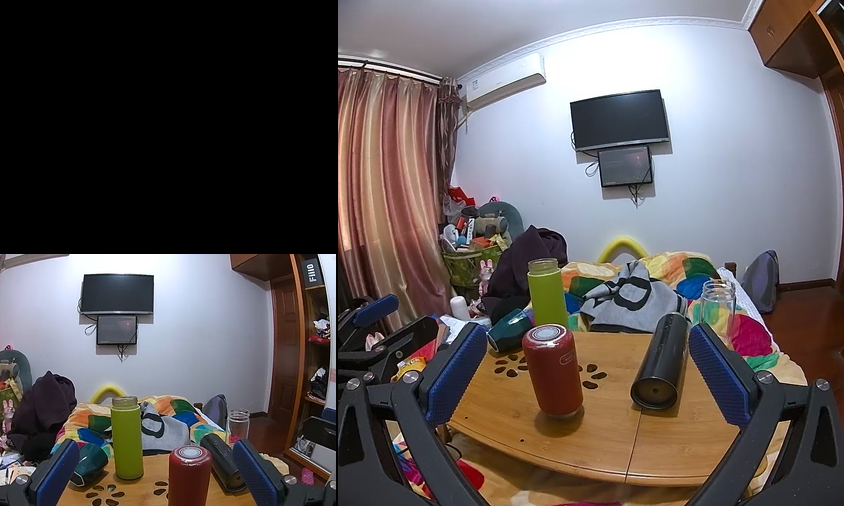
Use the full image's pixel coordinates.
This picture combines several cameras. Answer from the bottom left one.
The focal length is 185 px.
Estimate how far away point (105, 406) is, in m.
1.17
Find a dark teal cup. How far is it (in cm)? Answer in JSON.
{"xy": [90, 464], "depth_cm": 34.2}
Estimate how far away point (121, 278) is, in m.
1.63
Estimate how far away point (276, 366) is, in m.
2.21
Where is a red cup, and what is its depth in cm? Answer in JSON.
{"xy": [189, 483], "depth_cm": 22.0}
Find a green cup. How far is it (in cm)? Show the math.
Position in the image: (127, 437)
Endpoints: (112, 438), (141, 437)
Apparent size = sqrt((141 - 112)**2 + (438 - 437)**2) = 29 px
True size ~ 6.1 cm
Distance = focal length * true size / apparent size = 185 * 6.1 / 29 = 38.9 cm
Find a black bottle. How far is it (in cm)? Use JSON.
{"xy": [222, 466], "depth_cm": 33.6}
